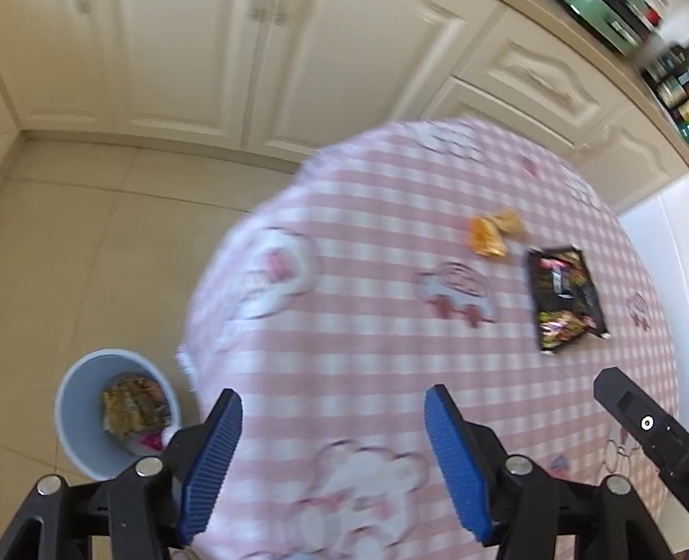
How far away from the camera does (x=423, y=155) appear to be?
0.953ft

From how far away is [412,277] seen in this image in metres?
0.245

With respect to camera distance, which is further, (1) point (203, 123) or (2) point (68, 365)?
(1) point (203, 123)

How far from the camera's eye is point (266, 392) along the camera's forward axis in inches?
7.40

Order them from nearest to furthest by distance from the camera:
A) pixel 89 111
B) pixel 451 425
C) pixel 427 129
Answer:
pixel 451 425, pixel 427 129, pixel 89 111

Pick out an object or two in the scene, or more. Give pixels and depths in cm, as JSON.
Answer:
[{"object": "black wrapper", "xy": [565, 297], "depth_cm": 27.2}, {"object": "cabinets", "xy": [187, 37], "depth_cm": 60.5}, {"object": "pink checked table", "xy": [388, 333], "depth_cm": 22.4}, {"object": "bin", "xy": [93, 427], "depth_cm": 58.0}]

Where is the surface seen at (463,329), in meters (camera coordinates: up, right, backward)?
(-0.034, 0.084, -0.244)

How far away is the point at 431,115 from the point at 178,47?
611 mm

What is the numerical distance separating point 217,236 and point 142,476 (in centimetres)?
94.6

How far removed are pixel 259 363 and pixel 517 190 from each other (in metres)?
0.284

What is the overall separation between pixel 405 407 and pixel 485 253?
137mm

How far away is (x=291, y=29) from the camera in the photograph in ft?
1.985

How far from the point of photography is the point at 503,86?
0.679 m

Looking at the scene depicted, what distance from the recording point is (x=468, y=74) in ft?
2.190

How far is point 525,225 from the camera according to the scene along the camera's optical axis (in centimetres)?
30.6

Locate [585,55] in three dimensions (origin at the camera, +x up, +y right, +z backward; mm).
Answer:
(483, 510, -531)

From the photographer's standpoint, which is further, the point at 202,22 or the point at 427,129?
the point at 202,22

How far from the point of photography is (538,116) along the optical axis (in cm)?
73.5
